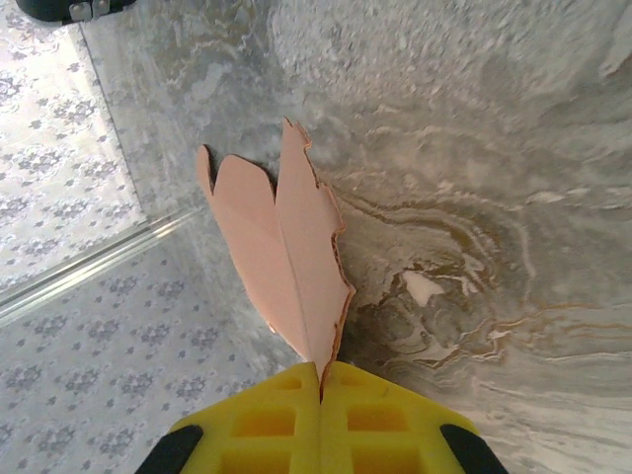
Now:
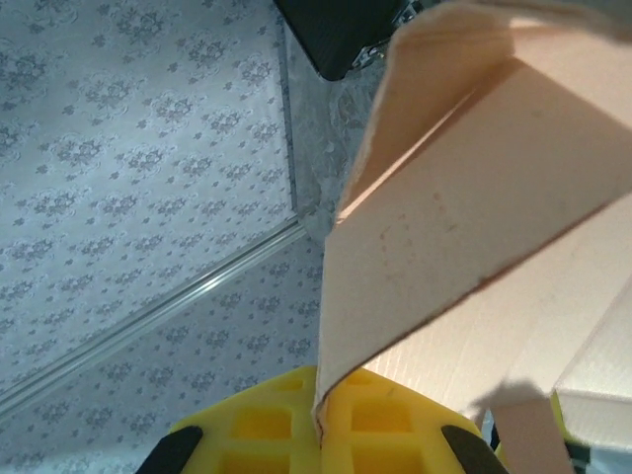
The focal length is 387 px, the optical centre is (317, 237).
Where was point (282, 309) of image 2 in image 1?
[121, 336]
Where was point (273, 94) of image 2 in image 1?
[74, 59]
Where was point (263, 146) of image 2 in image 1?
[76, 131]
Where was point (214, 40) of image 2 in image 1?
out of view
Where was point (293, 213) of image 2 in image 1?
[144, 217]
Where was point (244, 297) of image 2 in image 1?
[71, 321]
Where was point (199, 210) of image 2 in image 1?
out of view
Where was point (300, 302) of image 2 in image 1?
[146, 327]
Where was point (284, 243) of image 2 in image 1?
[133, 252]
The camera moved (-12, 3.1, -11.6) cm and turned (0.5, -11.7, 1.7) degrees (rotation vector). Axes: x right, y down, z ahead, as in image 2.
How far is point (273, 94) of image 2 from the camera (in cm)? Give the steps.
In image 1: (74, 59)
Lens distortion: small
Without the rotation = (74, 59) rotated by (-0.5, 11.7, -1.7) degrees = (169, 86)
Disparity in x = 169 - 273 = -104 px
Pixels from centre = 169 - 317 = -148 px
Depth = (focal length * move right - pixels from centre * move ahead) / disparity = (387 * (-12) - (-148) * (-11.6)) / (-104) = (-4644 - 1716.8) / (-104) = -6360.8 / (-104) = 61.2 cm
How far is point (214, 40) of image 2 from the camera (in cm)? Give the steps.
In image 1: out of view, so can't triangulate
Estimated depth ≈ 48.1 cm
